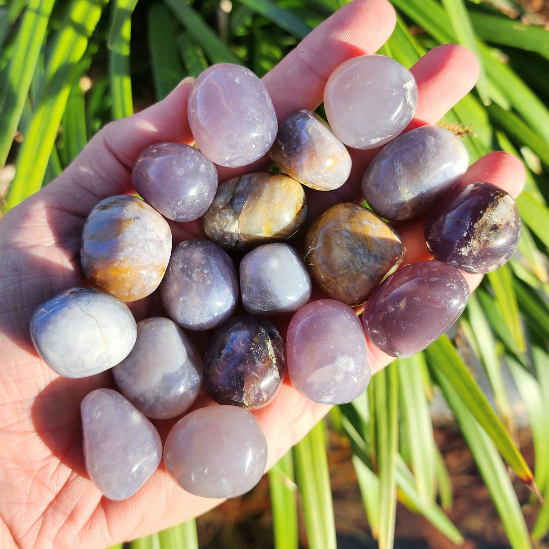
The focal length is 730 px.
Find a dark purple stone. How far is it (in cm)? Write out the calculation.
Position in the image: (415, 307)
Edge pixels: (371, 340), (460, 272)
Size in pixels = √((460 - 371)² + (340 - 272)²) = 112 px
Physical size ≈ 2.6 cm
Distance from the camera = focal length · physical size / size in pixels = 730 · 2.6 / 112 = 16.9 cm
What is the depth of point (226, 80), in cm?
17.6
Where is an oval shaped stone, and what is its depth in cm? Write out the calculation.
Position in the image: (117, 443)
Edge pixels: (102, 388), (132, 494)
Size in pixels = √((132 - 102)² + (494 - 388)²) = 110 px
Physical size ≈ 2.5 cm
Distance from the camera = focal length · physical size / size in pixels = 730 · 2.5 / 110 = 16.6 cm
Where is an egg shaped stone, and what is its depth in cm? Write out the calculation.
Position in the image: (125, 247)
Edge pixels: (122, 194), (129, 301)
Size in pixels = √((129 - 122)² + (301 - 194)²) = 107 px
Physical size ≈ 2.5 cm
Distance from the camera = focal length · physical size / size in pixels = 730 · 2.5 / 107 = 17.1 cm
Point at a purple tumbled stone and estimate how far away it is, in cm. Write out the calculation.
Position in the image: (414, 173)
Edge pixels: (370, 206), (459, 139)
Size in pixels = √((459 - 370)² + (206 - 139)²) = 111 px
Physical size ≈ 2.8 cm
Distance from the camera = focal length · physical size / size in pixels = 730 · 2.8 / 111 = 18.4 cm
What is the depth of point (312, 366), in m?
0.172
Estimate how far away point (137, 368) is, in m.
0.174
